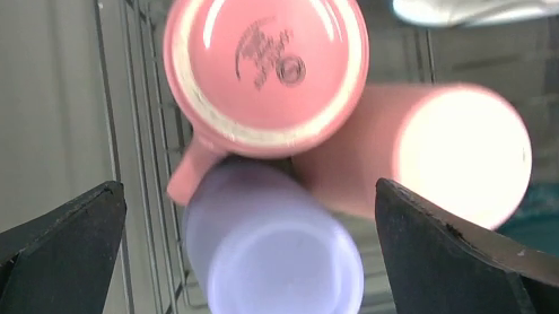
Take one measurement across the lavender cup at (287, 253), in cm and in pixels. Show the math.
Actual span ≈ 5.4 cm
Endpoints: (202, 290), (345, 229)
Span in the image = √((345 − 202)² + (290 − 229)²) = 155 px
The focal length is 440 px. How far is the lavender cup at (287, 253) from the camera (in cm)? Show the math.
Distance = focal length × actual span ÷ span in the image = 440 × 5.4 ÷ 155 = 15.3 cm
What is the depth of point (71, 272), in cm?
10.7
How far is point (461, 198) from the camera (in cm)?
17.4
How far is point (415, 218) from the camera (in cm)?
11.1
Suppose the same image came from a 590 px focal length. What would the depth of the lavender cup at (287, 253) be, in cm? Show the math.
Distance = focal length × actual span ÷ span in the image = 590 × 5.4 ÷ 155 = 20.6 cm
